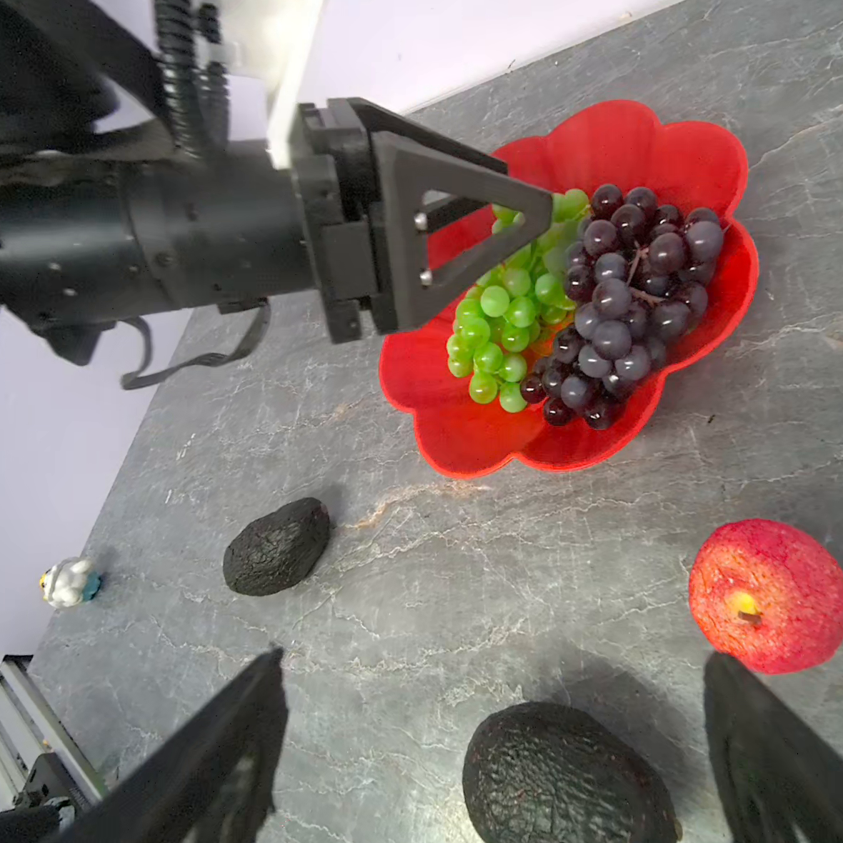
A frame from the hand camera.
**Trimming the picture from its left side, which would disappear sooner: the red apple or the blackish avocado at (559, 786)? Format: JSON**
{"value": "the blackish avocado"}

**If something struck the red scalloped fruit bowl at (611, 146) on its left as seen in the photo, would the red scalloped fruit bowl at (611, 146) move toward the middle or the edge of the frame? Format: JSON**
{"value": "the edge"}

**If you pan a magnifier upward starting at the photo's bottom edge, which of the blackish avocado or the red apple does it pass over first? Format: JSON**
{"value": "the blackish avocado"}

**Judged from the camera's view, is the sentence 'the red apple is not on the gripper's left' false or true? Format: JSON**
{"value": "true"}

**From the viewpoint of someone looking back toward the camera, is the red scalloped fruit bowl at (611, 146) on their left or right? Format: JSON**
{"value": "left"}

